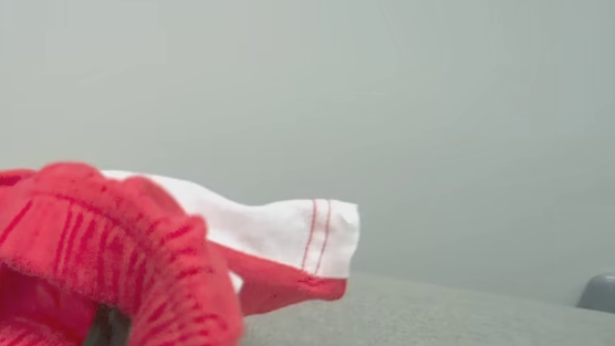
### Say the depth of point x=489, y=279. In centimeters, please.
75.1

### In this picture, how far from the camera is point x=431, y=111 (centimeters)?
67.9

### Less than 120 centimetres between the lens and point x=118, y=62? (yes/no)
yes

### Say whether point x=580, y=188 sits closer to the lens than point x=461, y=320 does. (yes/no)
no

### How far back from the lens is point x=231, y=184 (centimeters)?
72.0

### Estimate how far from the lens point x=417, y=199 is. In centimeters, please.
71.8

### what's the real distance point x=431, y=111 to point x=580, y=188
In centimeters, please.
18.7

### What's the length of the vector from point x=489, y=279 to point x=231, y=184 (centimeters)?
34.4

